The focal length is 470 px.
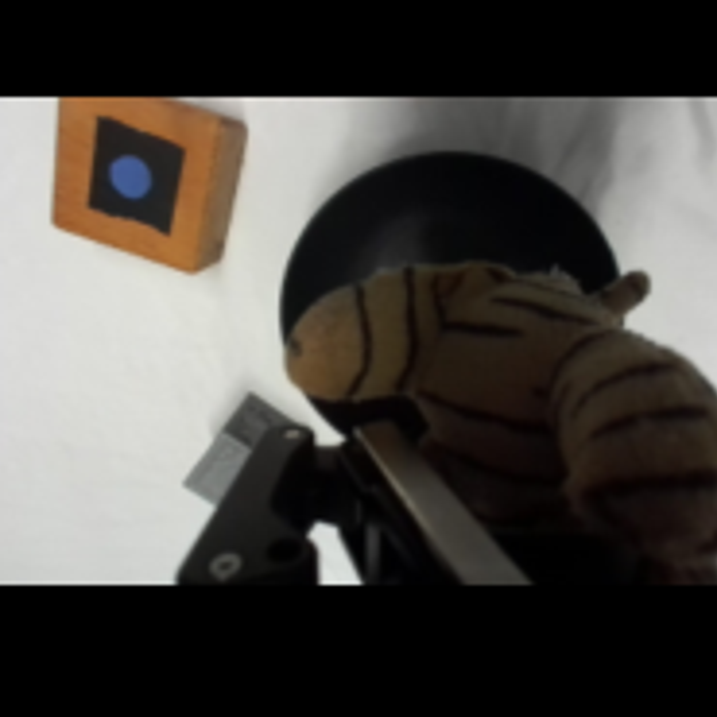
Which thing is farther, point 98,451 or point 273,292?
point 98,451

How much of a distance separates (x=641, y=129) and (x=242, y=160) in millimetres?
227

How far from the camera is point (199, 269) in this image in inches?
11.14

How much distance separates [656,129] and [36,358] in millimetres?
435

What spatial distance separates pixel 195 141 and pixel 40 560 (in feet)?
1.343

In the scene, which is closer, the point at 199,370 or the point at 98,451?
the point at 199,370

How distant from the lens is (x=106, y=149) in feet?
0.841

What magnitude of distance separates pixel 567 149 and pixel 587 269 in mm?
74

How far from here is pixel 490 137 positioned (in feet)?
0.849

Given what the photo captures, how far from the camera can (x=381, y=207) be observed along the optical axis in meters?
0.258

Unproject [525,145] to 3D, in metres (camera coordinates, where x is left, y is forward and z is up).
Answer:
(-0.094, 0.258, 0.120)

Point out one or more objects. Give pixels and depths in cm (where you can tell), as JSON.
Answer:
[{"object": "tiger", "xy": [521, 401]}, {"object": "black bowl", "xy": [354, 226], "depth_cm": 26.2}]

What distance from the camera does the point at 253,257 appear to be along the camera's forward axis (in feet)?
1.004

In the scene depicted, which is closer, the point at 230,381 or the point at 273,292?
the point at 273,292

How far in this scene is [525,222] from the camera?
25.3 centimetres

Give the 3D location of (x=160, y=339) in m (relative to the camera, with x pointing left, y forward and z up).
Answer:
(0.140, 0.338, 0.014)

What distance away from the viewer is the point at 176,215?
0.871 ft

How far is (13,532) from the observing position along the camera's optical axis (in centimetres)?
43.2
